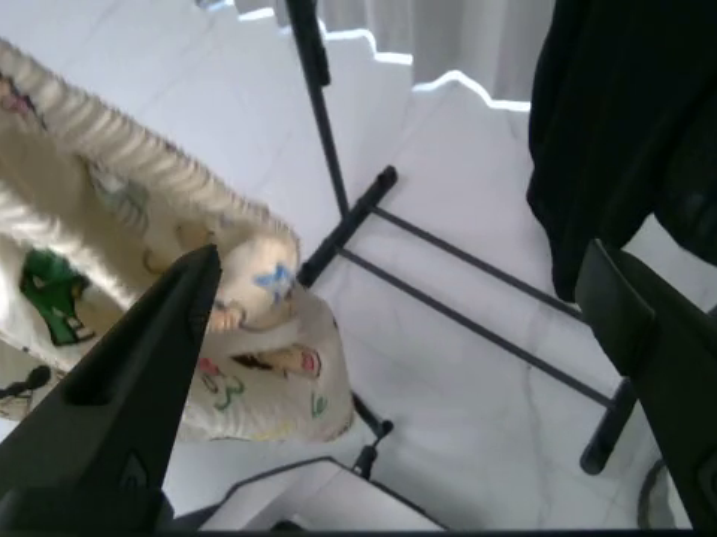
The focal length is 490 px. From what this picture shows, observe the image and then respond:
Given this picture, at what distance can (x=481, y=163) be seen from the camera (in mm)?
1257

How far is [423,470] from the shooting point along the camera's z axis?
948 mm

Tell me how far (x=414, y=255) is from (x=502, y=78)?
2.058 feet

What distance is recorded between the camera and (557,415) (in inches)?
37.66

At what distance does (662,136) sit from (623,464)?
2.500 feet

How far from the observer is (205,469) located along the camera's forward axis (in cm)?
98.1

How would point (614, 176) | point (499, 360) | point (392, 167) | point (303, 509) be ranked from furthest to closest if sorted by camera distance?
point (392, 167), point (499, 360), point (303, 509), point (614, 176)

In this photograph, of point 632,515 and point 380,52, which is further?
point 380,52

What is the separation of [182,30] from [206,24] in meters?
0.09

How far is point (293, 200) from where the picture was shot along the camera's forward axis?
1277 millimetres

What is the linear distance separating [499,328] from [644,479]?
0.39 meters

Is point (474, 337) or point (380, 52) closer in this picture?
point (474, 337)

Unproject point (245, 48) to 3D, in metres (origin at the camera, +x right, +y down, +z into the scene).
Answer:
(-0.367, -0.719, 1.568)

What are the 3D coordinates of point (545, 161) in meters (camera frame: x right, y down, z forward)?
(0.270, -0.154, 0.690)

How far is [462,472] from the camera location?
3.071ft

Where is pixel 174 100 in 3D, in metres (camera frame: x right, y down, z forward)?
(-0.574, -0.525, 1.502)

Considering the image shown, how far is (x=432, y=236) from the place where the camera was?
1.17 m

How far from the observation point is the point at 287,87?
57.76 inches

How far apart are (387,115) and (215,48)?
0.66 metres

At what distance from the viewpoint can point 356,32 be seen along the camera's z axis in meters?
1.54

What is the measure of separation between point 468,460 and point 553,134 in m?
0.63

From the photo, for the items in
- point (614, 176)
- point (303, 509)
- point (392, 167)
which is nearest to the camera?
point (614, 176)

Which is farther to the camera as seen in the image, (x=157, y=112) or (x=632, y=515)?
(x=157, y=112)
